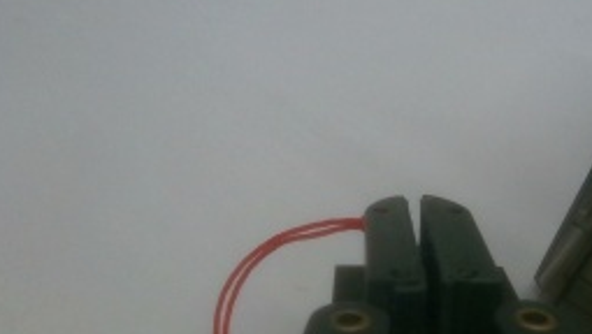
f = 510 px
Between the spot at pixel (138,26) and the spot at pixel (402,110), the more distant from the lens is the spot at pixel (138,26).
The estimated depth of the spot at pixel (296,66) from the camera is 25.6 centimeters.
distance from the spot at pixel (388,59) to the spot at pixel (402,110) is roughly 3.5 centimeters
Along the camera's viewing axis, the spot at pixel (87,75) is 27.5 centimeters out.
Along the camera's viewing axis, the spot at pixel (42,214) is 22.3 centimeters out.
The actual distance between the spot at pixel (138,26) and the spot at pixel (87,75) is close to 4.1 centimeters.
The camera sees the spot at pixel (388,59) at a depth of 25.0 centimeters.
